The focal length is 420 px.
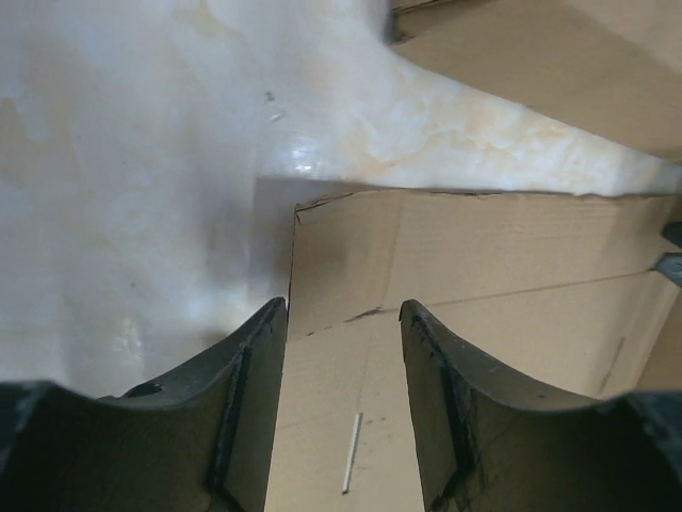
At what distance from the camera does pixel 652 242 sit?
1.005 ft

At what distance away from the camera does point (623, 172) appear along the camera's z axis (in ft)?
0.835

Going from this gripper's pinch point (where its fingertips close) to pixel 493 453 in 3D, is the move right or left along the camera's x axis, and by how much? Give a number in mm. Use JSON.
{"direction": "right", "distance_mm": 20}

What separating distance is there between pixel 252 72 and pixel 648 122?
7.23 inches

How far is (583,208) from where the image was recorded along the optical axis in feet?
0.812

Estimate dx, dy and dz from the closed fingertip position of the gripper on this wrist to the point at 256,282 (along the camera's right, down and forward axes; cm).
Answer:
(-3.6, -0.9, 1.2)

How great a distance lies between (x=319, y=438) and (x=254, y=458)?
0.122 metres

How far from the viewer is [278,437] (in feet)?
0.645

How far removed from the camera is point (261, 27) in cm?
12.8

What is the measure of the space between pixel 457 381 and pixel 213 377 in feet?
0.155

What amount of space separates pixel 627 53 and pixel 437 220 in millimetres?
92

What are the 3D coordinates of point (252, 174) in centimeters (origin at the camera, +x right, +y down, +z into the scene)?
(-3.3, -2.9, 14.4)

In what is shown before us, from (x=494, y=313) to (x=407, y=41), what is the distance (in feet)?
0.537

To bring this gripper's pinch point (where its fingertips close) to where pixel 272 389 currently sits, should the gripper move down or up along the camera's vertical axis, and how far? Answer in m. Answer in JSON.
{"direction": "down", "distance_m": 0.019}

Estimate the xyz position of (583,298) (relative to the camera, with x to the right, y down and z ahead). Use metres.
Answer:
(0.166, 0.029, 0.289)

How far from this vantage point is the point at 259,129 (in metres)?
0.140

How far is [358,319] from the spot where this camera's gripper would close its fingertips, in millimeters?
45

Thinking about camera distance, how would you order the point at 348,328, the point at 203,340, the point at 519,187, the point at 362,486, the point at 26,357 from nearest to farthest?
the point at 26,357 < the point at 203,340 < the point at 348,328 < the point at 519,187 < the point at 362,486

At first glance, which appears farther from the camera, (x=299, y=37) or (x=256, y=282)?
(x=256, y=282)

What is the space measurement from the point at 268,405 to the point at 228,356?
0.029 m

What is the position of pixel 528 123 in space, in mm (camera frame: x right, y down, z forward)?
(87, -64, 199)

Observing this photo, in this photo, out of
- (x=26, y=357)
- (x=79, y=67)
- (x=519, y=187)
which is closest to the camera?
(x=79, y=67)

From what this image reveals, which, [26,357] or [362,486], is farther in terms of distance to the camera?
[362,486]

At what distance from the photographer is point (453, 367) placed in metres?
0.087

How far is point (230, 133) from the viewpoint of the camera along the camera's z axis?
13.6cm

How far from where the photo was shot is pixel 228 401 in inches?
3.05

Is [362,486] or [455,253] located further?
[362,486]
